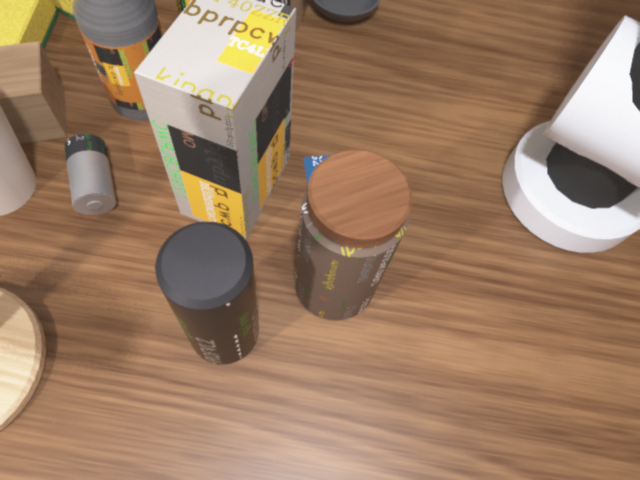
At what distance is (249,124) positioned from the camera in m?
0.324

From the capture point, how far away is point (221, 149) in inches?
12.80

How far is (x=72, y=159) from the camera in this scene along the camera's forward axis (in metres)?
0.418

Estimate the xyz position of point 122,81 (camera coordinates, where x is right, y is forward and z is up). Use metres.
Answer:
(-0.168, 0.434, 0.135)

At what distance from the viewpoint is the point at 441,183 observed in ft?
1.557

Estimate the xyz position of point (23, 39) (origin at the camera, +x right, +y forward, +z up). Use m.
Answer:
(-0.274, 0.470, 0.185)

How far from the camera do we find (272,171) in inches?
16.87

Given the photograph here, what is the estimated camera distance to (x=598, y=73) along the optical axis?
0.343 meters

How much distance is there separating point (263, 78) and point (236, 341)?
17.0 cm

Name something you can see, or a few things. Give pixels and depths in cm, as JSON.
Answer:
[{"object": "box", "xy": [223, 106], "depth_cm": 28.6}, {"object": "battery", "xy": [89, 175], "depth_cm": 41.0}]

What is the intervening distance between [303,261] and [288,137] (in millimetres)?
141

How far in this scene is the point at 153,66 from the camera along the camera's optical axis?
293 millimetres

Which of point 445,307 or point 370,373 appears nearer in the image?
point 370,373

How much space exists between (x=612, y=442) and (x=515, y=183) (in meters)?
0.218

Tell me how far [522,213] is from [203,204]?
0.906 feet

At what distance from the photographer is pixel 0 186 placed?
0.393 m

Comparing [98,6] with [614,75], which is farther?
[98,6]

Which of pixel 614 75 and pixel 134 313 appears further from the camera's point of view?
pixel 134 313
